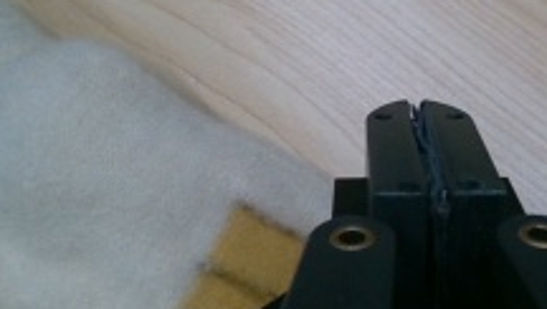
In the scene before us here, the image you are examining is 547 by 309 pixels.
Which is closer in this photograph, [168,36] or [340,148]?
[340,148]

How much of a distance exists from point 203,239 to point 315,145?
4.6 centimetres

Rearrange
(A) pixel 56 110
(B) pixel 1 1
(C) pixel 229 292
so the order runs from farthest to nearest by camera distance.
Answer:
(B) pixel 1 1 > (A) pixel 56 110 > (C) pixel 229 292

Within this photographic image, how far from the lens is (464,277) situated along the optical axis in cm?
7.7

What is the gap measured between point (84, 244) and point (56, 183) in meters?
0.02

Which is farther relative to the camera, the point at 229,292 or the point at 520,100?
the point at 520,100

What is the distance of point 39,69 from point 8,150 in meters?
0.02

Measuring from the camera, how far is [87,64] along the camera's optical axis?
16.8 cm

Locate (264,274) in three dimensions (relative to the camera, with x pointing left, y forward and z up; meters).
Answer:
(0.001, 0.139, -0.029)

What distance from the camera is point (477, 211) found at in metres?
0.07

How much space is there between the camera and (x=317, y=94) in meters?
0.18

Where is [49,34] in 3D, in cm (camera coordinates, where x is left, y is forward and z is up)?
(7.7, 20.6, 4.3)

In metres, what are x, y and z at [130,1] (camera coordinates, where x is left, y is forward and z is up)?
(0.052, 0.212, 0.057)

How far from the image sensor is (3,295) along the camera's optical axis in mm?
175

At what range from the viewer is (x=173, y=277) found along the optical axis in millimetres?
156

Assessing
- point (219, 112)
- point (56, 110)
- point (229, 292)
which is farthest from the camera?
point (219, 112)

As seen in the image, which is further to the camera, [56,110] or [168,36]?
[168,36]

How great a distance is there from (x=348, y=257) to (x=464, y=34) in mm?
141

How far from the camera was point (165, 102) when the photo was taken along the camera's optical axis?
0.557 feet

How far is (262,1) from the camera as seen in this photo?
203mm

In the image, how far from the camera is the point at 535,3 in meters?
0.18

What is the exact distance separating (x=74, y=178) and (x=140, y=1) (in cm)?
8.0

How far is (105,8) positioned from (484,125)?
143 mm
